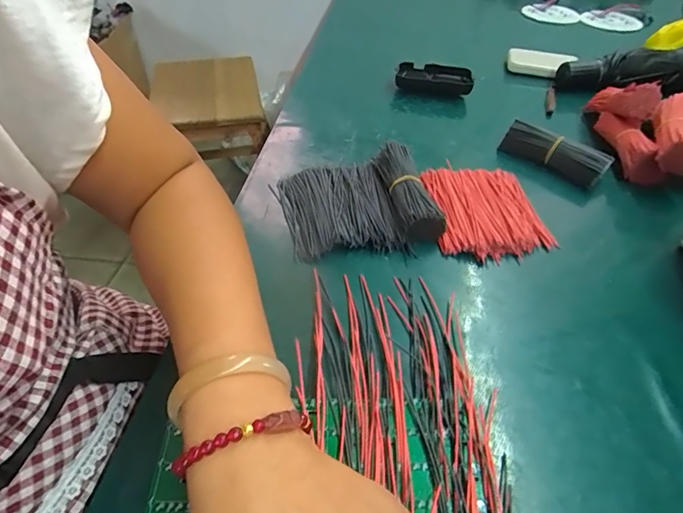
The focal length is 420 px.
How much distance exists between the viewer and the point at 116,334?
0.332m

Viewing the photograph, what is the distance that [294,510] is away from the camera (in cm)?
16.8

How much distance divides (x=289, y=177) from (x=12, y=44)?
0.280 metres

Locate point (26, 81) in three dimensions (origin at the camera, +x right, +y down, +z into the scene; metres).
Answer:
(-0.142, -0.079, 0.191)

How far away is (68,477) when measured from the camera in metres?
0.266

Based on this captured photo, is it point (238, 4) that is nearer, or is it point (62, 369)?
point (62, 369)

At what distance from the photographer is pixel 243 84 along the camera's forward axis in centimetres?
109.7

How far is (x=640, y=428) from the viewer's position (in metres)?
0.278

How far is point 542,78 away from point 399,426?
608 millimetres

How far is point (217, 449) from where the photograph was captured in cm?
17.6

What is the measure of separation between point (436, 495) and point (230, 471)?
132 mm

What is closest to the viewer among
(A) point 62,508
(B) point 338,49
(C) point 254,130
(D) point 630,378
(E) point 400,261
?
(A) point 62,508

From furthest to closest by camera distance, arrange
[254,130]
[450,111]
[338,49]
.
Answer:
[338,49]
[254,130]
[450,111]

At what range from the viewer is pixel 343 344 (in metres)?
0.312

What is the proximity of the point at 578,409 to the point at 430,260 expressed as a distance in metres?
0.161

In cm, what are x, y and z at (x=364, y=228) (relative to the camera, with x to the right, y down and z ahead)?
(2.2, -2.6, 38.8)

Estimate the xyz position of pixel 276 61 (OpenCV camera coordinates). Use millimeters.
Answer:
(-245, -739, 1600)

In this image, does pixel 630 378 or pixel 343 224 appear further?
pixel 343 224

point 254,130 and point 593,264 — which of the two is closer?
point 593,264

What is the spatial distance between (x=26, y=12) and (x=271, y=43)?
1.556 metres

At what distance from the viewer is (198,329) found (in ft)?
0.720

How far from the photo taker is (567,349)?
0.317 meters

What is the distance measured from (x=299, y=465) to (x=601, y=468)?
0.200m
